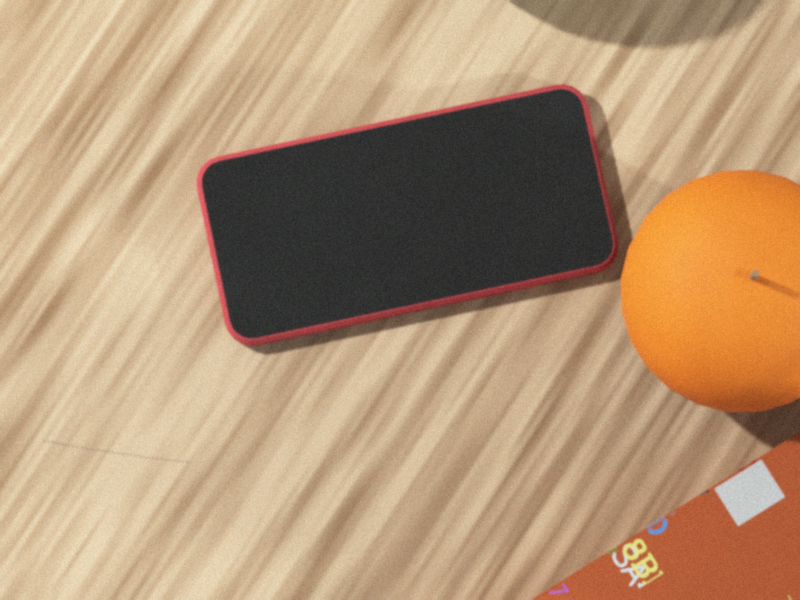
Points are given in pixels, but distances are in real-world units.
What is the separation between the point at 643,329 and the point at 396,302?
9.7 centimetres

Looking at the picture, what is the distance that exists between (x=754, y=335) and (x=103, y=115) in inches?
9.94

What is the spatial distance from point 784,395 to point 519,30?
0.170 meters

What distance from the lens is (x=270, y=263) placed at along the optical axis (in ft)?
3.592

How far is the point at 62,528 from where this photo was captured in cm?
109.3

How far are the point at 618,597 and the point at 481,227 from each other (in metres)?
0.140

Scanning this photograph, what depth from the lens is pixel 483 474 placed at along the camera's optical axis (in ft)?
3.586

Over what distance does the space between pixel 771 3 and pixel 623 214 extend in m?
0.094

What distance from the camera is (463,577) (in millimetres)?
1089

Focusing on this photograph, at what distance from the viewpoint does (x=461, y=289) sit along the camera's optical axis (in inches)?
43.02

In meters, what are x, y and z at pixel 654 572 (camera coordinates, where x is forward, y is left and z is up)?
(1.062, -0.087, -0.094)

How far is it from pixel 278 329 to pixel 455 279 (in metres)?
0.065

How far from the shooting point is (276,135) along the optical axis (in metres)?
1.109

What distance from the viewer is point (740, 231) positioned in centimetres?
102.7

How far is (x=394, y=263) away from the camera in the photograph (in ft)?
3.590

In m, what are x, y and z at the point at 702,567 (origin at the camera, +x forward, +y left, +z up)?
(1.062, -0.104, -0.092)

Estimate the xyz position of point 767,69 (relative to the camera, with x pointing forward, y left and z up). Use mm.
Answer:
(1109, -132, 83)

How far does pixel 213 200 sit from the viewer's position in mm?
1098
